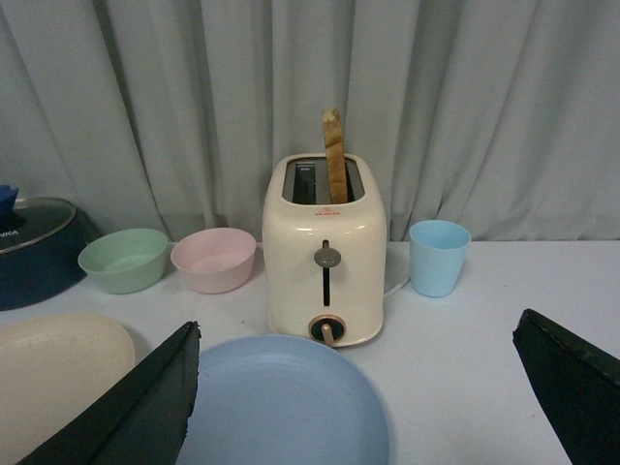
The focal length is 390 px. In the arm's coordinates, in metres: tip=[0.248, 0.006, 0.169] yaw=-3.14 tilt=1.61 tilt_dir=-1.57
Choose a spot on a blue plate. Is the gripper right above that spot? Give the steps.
Blue plate: at (281, 399)
Going straight down, the gripper lands: below the image
Error right in the image ≈ -0.045 m
Error up in the image ≈ 0.180 m
Image right, in the arm's axes = (cos(yaw), sin(yaw)) = (cos(-3.14), sin(-3.14)) = (-1.000, -0.002)
Image up, in the arm's axes = (-sin(yaw), cos(yaw)) = (0.002, -1.000)
Move = error right * image right + error up * image up = -0.045 * (-1.000, -0.002) + 0.180 * (0.002, -1.000) = (0.045, -0.180) m
Goal = tip + move = (0.248, 0.006) + (0.045, -0.180) = (0.293, -0.174) m
Length of the move = sqrt(0.045^2 + (-0.180)^2) = 0.186 m
Lined up (within 0.02 m)? 0.186 >= 0.02, so no
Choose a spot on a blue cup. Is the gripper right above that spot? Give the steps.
Blue cup: at (440, 263)
Going straight down, the gripper lands: below the image
Error right in the image ≈ 0.145 m
Error up in the image ≈ 0.329 m
Image right, in the arm's axes = (cos(yaw), sin(yaw)) = (cos(-3.14), sin(-3.14)) = (-1.000, -0.002)
Image up, in the arm's axes = (-sin(yaw), cos(yaw)) = (0.002, -1.000)
Move = error right * image right + error up * image up = 0.145 * (-1.000, -0.002) + 0.329 * (0.002, -1.000) = (-0.144, -0.329) m
Goal = tip + move = (0.248, 0.006) + (-0.144, -0.329) = (0.104, -0.323) m
Length of the move = sqrt((-0.144)^2 + (-0.329)^2) = 0.359 m
Lined up (within 0.02 m)? 0.359 >= 0.02, so no
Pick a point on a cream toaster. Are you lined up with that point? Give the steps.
Cream toaster: at (324, 247)
Going straight down, the gripper lands: below the image
Error right in the image ≈ 0.000 m
Error up in the image ≈ 0.230 m
Image right, in the arm's axes = (cos(yaw), sin(yaw)) = (cos(-3.14), sin(-3.14)) = (-1.000, -0.002)
Image up, in the arm's axes = (-sin(yaw), cos(yaw)) = (0.002, -1.000)
Move = error right * image right + error up * image up = 0.000 * (-1.000, -0.002) + 0.230 * (0.002, -1.000) = (0.000, -0.230) m
Goal = tip + move = (0.248, 0.006) + (0.000, -0.230) = (0.248, -0.224) m
Length of the move = sqrt(0.000^2 + (-0.230)^2) = 0.230 m
Lined up (within 0.02 m)? 0.230 >= 0.02, so no
